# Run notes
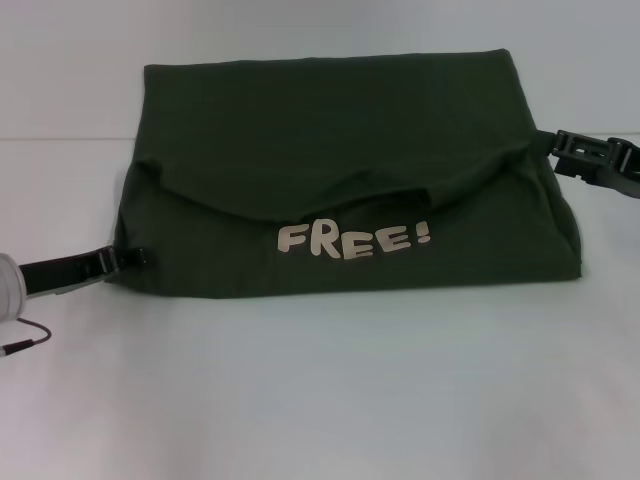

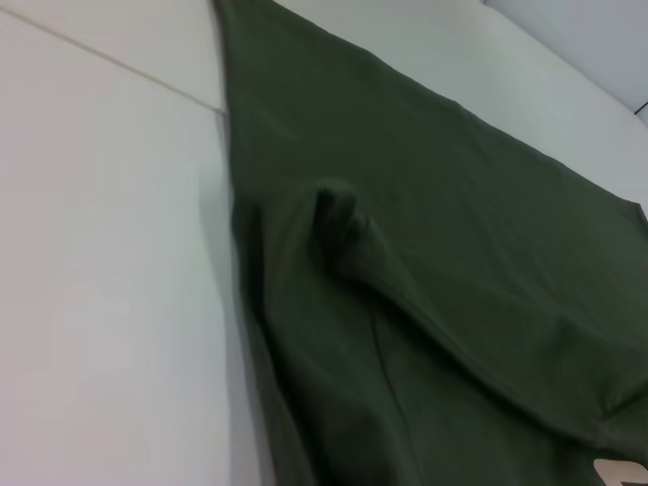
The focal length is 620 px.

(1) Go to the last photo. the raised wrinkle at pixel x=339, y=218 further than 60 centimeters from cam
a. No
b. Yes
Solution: a.
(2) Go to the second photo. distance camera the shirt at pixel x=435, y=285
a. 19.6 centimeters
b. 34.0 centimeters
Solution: b.
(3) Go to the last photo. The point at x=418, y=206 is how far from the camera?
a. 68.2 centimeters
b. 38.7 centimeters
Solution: b.
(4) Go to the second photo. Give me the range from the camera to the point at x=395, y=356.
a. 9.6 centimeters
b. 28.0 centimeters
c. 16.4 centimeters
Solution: b.
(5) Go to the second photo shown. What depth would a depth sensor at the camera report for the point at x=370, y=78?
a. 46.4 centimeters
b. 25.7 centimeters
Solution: a.
